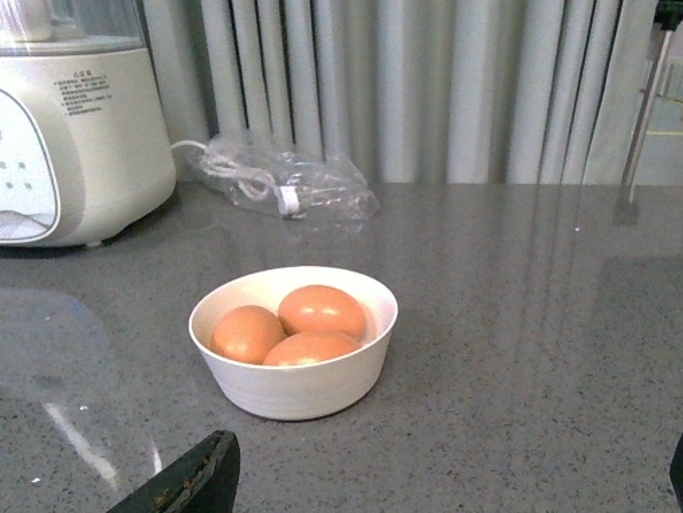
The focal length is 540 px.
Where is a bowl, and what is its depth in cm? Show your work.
Pixel: (299, 392)
Opposite edges: (195, 343), (388, 343)
Apparent span = 388 − 195 = 193 px
Actual span ≈ 10.4 cm
Distance = focal length × actual span / apparent span = 540 × 10.4 / 193 = 29.1 cm
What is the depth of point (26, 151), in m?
0.420
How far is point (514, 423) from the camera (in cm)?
29.4
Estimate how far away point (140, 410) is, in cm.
30.2
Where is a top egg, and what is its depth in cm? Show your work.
Pixel: (314, 308)
Opposite edges: (279, 307), (364, 314)
Apparent span = √((364 − 279)² + (314 − 307)²) = 85 px
Actual span ≈ 5.3 cm
Distance = focal length × actual span / apparent span = 540 × 5.3 / 85 = 33.7 cm
